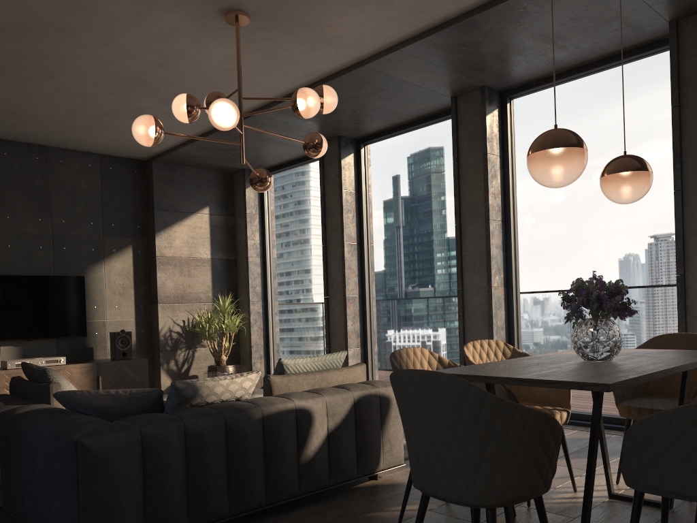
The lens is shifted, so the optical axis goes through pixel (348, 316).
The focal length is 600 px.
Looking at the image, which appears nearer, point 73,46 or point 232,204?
point 73,46

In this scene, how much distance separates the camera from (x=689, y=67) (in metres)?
4.22

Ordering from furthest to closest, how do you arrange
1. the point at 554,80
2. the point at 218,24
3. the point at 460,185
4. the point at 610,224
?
1. the point at 460,185
2. the point at 610,224
3. the point at 218,24
4. the point at 554,80

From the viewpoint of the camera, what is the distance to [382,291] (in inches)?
267

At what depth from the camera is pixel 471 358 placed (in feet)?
11.3

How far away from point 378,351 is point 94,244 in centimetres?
366

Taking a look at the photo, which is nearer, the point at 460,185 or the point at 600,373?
the point at 600,373

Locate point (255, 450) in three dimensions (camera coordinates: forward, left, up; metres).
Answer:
(2.92, 0.45, -0.65)

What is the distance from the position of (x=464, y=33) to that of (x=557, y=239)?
192 centimetres

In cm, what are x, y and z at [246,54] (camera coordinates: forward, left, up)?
(467, 79, 204)

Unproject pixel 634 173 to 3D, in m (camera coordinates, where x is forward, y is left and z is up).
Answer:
(2.84, -1.35, 0.67)

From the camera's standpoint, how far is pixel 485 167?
17.8ft

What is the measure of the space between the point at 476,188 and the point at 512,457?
4.00 m

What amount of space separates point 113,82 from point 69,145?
85.4 inches

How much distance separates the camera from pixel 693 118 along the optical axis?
13.8 feet

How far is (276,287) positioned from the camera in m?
8.24

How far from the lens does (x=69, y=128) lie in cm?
633

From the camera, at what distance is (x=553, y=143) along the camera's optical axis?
7.80ft

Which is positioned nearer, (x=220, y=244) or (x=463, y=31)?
(x=463, y=31)

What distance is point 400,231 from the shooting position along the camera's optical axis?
6563mm

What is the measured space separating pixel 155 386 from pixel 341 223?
3.23 m

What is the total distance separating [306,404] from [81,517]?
1.20 metres

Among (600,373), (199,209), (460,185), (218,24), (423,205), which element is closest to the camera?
(600,373)
